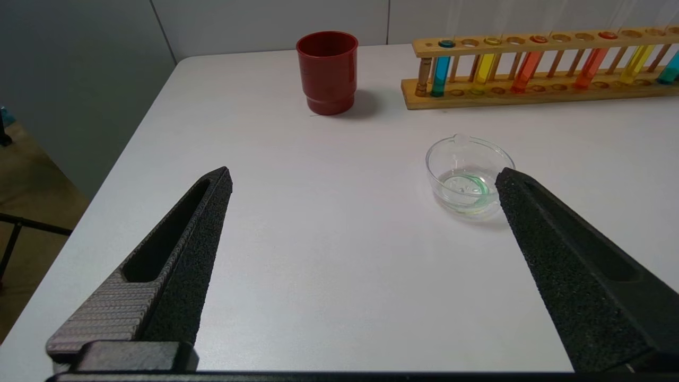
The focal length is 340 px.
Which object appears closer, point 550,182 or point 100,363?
point 100,363

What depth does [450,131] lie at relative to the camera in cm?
45.0

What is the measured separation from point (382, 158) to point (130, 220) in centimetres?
29.3

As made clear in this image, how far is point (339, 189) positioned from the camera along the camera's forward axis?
0.387 m

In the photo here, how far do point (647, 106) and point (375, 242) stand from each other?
447 millimetres

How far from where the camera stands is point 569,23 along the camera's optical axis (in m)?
0.624

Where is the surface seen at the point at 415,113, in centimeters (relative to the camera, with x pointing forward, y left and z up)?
(48.1, -11.2, 10.5)

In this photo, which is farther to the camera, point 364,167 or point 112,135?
point 112,135

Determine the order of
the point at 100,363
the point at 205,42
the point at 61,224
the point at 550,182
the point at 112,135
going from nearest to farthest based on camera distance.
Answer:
the point at 100,363 < the point at 550,182 < the point at 205,42 < the point at 112,135 < the point at 61,224

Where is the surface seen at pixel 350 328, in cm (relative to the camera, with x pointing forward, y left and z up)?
(28.2, -1.2, -11.5)

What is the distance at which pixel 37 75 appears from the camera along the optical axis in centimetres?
68.5

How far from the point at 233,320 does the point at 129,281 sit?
23.8 centimetres

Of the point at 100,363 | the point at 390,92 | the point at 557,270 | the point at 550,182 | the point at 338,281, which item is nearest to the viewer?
the point at 100,363

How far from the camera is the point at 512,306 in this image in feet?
0.939

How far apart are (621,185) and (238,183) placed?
430 mm

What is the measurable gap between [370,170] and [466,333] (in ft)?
0.665

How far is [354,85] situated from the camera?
475 millimetres

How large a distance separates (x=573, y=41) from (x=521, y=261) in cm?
30.8

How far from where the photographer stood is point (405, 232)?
0.344 m

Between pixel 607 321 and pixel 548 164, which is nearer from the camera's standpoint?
pixel 607 321

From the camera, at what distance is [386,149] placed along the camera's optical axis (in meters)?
0.432

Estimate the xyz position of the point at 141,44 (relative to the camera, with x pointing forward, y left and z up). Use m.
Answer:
(0.637, 0.366, 0.270)

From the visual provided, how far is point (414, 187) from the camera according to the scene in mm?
386
